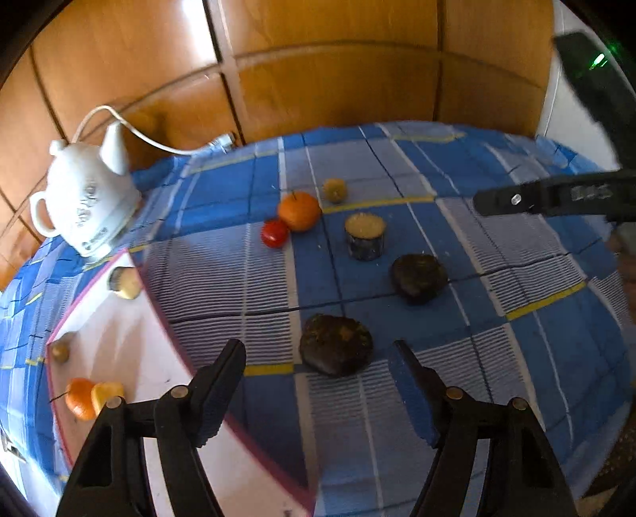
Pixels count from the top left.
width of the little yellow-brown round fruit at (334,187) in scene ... 26 mm
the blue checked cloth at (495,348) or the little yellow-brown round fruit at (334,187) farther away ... The little yellow-brown round fruit
